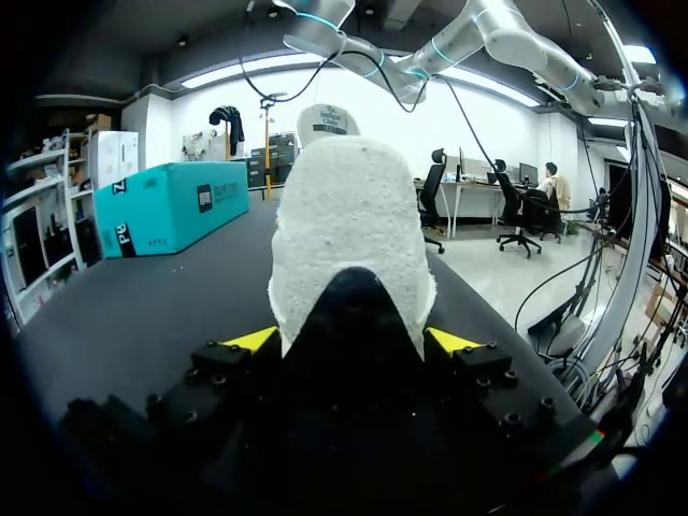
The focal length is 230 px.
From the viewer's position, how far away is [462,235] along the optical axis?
2.876m

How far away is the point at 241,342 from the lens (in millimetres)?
80

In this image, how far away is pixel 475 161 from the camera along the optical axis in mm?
2945

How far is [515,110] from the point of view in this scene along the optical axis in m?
2.560

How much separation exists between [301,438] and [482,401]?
7.6 centimetres

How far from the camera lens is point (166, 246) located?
0.300 metres

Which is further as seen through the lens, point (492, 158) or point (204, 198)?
point (492, 158)

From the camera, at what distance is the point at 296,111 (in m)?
2.595

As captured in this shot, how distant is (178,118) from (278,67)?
182.4 centimetres

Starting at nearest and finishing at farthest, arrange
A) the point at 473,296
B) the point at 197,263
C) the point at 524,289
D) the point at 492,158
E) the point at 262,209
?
the point at 473,296, the point at 197,263, the point at 262,209, the point at 524,289, the point at 492,158

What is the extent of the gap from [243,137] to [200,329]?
2842 millimetres

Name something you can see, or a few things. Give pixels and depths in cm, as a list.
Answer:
- teal box [172,204]: 28.7 cm

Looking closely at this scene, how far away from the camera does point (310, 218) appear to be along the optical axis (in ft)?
0.267

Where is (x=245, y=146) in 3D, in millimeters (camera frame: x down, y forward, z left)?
(-1467, 2655, 1432)

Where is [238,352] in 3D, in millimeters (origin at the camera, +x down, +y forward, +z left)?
(35, 68, 39)

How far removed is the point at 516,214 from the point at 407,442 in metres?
2.797

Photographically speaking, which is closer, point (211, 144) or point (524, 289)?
point (524, 289)

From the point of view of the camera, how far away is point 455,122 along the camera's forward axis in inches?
107.86
